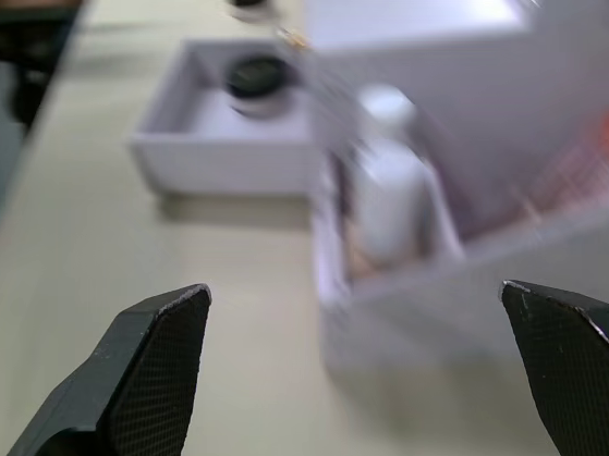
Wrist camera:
the black round compact @ (257, 78) width across	5.0 cm
sensor-to-black round compact @ (257, 78) distance	36.1 cm
